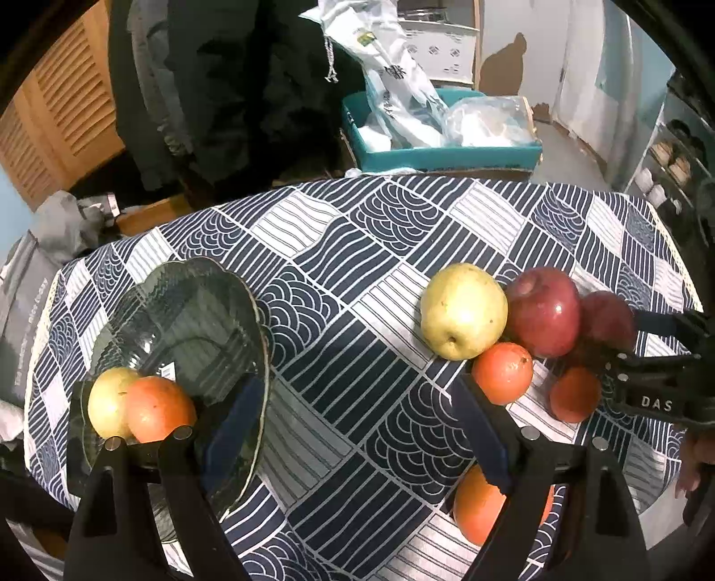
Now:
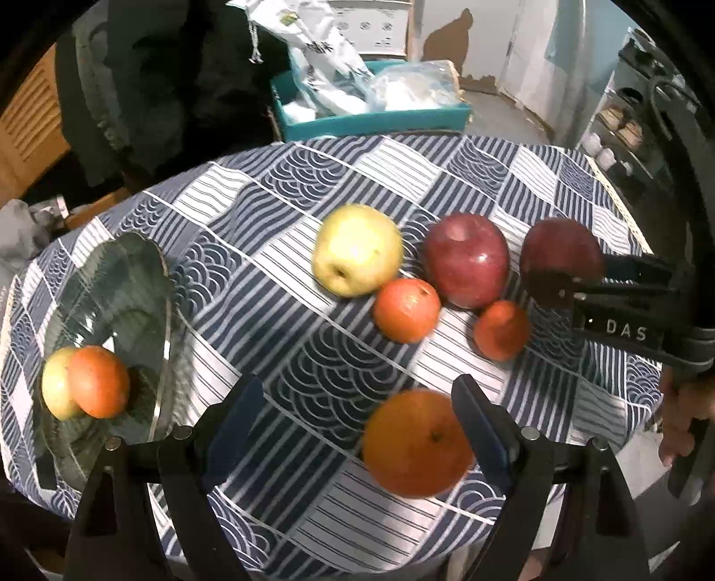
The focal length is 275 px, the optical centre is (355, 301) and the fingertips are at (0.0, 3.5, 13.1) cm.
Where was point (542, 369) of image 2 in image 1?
[602, 428]
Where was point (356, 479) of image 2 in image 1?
[440, 531]
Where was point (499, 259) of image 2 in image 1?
[577, 320]
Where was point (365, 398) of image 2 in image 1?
[455, 456]
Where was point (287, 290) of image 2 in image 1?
[387, 345]
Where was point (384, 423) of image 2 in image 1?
[474, 482]
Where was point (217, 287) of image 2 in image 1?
[310, 333]
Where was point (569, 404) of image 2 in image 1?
[621, 460]
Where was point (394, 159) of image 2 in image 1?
[484, 206]
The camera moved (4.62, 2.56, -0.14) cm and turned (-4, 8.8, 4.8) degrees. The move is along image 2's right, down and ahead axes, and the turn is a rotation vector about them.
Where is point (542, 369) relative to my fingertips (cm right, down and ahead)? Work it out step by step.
Match in image 1: (602, 428)
Lens distortion: too large to triangulate
Estimated depth ≈ 19.2 cm
Right of the camera ≈ 16.2 cm
Down from the camera ≈ 5.9 cm
Offset = (right, down, depth) − fingertips = (16.2, 5.9, 19.2) − (0.0, 3.5, 13.1) = (16.2, 2.4, 6.1) cm
Would closing now pinch that exact spot? no
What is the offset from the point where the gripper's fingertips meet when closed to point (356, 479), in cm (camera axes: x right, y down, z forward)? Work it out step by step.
Match in image 1: (440, 531)
Lens distortion: too large to triangulate
Estimated depth ≈ 15.0 cm
Right of the camera ≈ 0.1 cm
Down from the camera ≈ 11.5 cm
Offset = (right, down, depth) − fingertips = (0.1, 11.5, 15.0) − (0.0, 3.5, 13.1) = (0.1, 8.0, 1.9) cm
Would closing now pinch that exact spot? no
